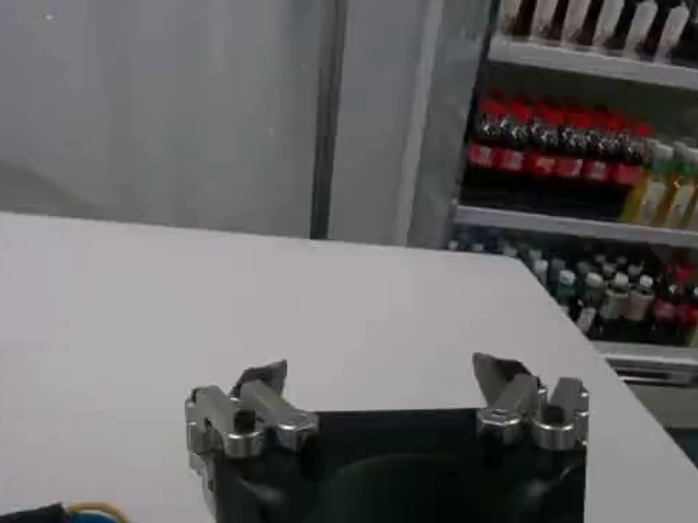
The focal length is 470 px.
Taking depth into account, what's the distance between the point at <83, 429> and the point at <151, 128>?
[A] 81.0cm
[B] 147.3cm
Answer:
[B] 147.3cm
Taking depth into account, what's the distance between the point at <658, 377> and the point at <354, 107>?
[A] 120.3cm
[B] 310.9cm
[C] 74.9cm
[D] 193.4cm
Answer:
[A] 120.3cm
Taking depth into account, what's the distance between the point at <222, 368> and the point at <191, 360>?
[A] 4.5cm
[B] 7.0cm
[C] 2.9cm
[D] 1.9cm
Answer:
[C] 2.9cm
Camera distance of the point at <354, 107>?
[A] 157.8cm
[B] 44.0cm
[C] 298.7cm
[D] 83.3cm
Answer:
[A] 157.8cm
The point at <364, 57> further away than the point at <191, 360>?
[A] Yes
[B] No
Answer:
[A] Yes
